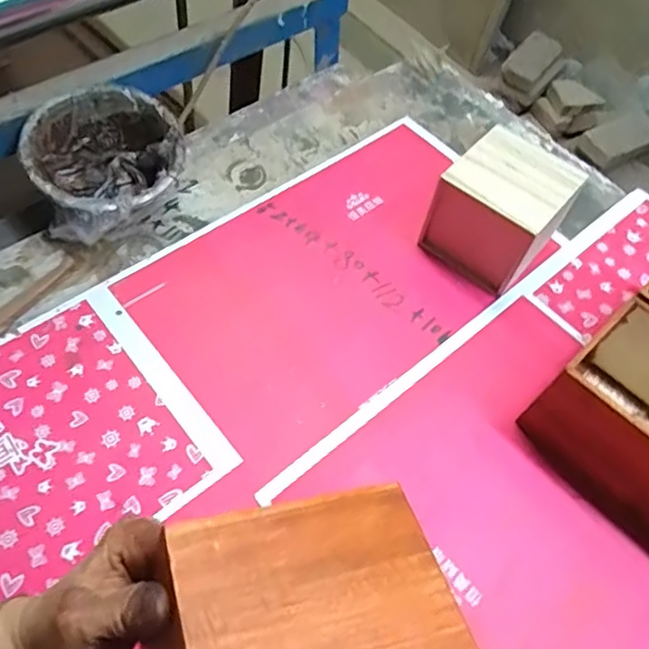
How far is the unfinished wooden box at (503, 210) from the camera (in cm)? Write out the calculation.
Edge pixels: (538, 145), (456, 272)
True size ≈ 18.2 cm
Size in pixels = √((538 − 456)² + (272 − 145)²) = 151 px
Focal length ≈ 610 px
Depth = focal length × true size ÷ size in pixels = 610 × 18.2 ÷ 151 = 73.5 cm
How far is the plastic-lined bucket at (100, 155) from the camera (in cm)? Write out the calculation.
Edge pixels: (32, 183), (178, 124)
True size ≈ 20.4 cm
Size in pixels = √((178 − 32)² + (183 − 124)²) = 157 px
Depth = focal length × true size ÷ size in pixels = 610 × 20.4 ÷ 157 = 79.3 cm
